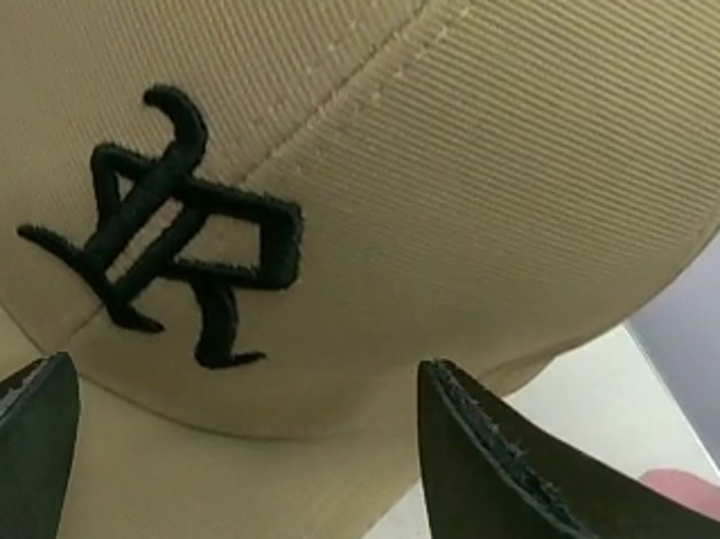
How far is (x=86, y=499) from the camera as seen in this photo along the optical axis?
0.528 feet

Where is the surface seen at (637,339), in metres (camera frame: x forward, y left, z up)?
(0.906, -0.273, -0.069)

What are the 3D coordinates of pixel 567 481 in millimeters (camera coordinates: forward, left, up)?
(94, -21, -22)

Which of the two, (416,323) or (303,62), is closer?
(303,62)

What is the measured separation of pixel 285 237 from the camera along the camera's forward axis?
0.13m

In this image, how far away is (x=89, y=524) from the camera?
162 millimetres

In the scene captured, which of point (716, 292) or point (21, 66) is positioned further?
point (716, 292)

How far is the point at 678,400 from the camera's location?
0.89 metres

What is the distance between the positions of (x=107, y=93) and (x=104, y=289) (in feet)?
0.10

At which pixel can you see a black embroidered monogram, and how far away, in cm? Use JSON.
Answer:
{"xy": [161, 253], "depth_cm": 13.2}

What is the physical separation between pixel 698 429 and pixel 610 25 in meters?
0.83

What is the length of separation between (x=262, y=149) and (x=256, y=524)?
0.290 feet

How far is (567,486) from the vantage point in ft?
0.31

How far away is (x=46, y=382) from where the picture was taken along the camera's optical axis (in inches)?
4.99

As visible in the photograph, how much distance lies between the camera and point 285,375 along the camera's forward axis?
0.495ft

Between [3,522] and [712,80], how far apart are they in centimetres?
10.9

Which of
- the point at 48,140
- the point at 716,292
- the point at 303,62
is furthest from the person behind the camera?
the point at 716,292

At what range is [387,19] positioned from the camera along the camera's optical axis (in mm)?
112
